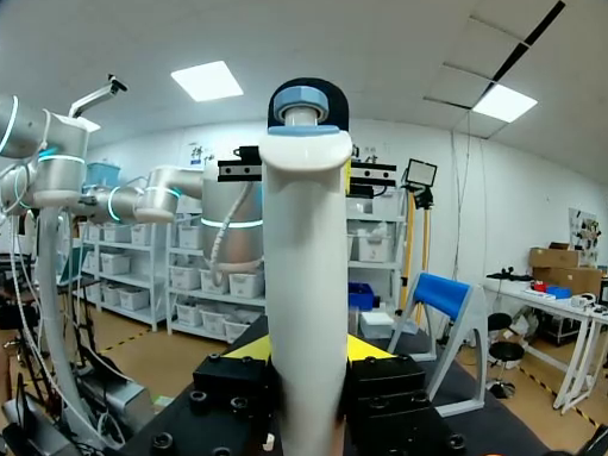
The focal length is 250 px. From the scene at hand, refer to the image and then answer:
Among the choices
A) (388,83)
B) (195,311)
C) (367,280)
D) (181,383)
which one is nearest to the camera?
(181,383)

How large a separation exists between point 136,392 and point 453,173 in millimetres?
3492

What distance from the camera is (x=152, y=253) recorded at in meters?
2.358

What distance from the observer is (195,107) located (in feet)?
8.562

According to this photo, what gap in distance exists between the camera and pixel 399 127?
273.3 centimetres

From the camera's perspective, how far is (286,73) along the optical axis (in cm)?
204.3

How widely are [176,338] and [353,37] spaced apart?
3.228 meters

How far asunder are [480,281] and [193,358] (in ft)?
10.643

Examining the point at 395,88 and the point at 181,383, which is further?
the point at 395,88

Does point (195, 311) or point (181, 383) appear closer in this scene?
point (181, 383)

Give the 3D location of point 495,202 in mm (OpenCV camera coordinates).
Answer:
(2436, -362, 2517)

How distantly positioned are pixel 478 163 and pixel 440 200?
0.837 meters

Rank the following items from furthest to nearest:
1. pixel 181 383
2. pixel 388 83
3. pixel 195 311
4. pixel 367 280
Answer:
pixel 367 280 > pixel 195 311 > pixel 388 83 > pixel 181 383

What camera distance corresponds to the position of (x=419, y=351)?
66.9cm

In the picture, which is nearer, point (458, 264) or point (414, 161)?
point (414, 161)

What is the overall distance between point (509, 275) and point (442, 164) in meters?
1.509

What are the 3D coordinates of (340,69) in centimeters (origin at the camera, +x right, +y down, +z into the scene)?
(32.0, -143.9, 193.4)

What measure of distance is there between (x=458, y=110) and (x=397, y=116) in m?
0.740

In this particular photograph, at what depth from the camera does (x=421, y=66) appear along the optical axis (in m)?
1.656

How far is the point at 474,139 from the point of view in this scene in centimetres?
261.7

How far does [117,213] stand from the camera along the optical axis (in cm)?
70.9

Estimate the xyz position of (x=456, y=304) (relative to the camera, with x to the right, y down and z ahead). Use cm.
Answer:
(28.6, 13.9, 39.3)

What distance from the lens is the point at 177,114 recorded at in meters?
2.743
